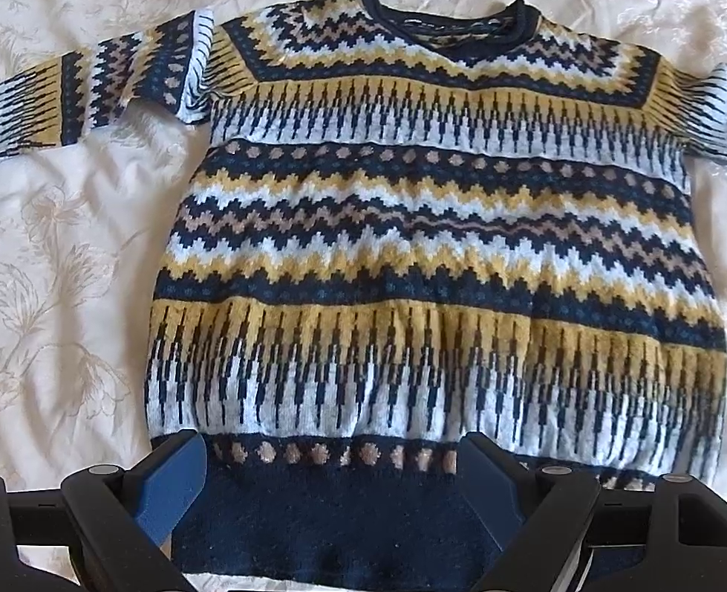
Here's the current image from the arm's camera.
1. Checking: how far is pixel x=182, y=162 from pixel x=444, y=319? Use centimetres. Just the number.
23.4
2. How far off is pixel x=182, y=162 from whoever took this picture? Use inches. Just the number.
15.9
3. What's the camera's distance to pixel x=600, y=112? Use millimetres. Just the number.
421
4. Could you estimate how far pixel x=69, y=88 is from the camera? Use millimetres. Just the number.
434
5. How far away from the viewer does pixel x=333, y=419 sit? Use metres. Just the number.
0.292
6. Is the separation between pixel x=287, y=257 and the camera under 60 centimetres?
yes
